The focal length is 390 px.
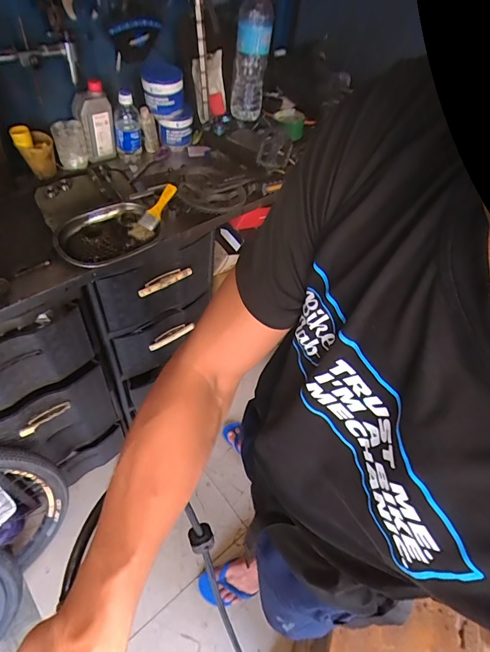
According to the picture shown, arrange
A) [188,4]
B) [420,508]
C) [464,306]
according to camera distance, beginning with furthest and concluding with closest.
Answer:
1. [188,4]
2. [420,508]
3. [464,306]

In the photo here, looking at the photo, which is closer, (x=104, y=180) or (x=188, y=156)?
(x=104, y=180)

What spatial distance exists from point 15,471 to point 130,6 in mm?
1097

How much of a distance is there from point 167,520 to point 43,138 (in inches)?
36.96

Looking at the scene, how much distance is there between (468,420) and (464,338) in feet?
0.138

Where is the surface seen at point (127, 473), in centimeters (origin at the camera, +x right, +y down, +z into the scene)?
(-10.1, 12.7, 33.6)

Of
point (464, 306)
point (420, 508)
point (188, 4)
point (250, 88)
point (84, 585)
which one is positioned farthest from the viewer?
point (250, 88)

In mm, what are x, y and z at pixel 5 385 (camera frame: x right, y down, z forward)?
(-488, 120, 790)

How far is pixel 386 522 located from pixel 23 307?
2.196ft

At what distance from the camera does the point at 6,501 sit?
1.029m

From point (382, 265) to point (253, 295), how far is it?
12.1 cm

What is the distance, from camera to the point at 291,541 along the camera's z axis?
0.489 meters

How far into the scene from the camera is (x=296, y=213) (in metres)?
0.294

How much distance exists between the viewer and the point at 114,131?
3.305ft

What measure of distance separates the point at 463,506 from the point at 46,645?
1.054 ft

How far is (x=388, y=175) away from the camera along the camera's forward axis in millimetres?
232

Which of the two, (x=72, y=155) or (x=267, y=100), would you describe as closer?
(x=72, y=155)

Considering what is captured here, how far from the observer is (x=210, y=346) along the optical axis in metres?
0.353

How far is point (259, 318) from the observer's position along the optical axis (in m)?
0.328

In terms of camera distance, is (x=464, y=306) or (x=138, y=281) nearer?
(x=464, y=306)

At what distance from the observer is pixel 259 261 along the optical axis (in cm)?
32.1

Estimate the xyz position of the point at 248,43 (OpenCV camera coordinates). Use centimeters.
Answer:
(1.0, -74.0, 100.8)

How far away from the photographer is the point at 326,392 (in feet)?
0.969
